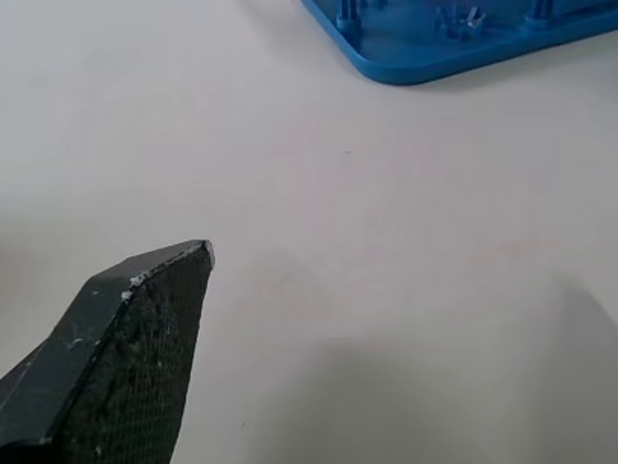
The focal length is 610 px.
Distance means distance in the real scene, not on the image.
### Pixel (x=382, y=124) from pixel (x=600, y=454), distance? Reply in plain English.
The vector from pixel (x=382, y=124) to pixel (x=600, y=454) has a length of 9.2 centimeters.

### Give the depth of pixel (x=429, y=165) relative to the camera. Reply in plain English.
The distance from the camera to pixel (x=429, y=165) is 13.9 centimeters.

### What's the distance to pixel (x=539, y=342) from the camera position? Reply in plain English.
Looking through the camera, pixel (x=539, y=342) is about 10.4 centimeters away.

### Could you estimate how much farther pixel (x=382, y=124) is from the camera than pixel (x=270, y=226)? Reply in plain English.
The camera's distance to pixel (x=382, y=124) is greater than its distance to pixel (x=270, y=226) by 2.1 centimeters.

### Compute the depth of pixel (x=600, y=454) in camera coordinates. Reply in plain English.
The z-distance from the camera to pixel (x=600, y=454) is 8.8 centimeters.

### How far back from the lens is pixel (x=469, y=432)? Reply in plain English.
Pixel (x=469, y=432) has a depth from the camera of 9.5 centimeters.

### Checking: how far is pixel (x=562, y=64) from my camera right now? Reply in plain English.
The distance between the lens and pixel (x=562, y=64) is 16.3 centimeters.

